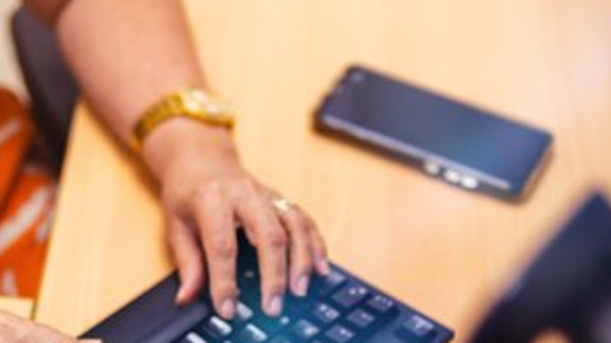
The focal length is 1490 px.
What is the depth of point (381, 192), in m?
1.030
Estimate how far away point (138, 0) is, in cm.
111.9
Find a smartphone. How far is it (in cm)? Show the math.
Position in the image: (434, 133)
Edge pixels: (326, 95), (537, 168)
Size in pixels = sqrt((537 - 326)^2 + (168 - 95)^2) = 223 px
Physical size ≈ 15.9 cm
Distance = focal length * physical size / size in pixels = 1490 * 15.9 / 223 = 106.2 cm
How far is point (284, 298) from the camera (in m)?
0.909
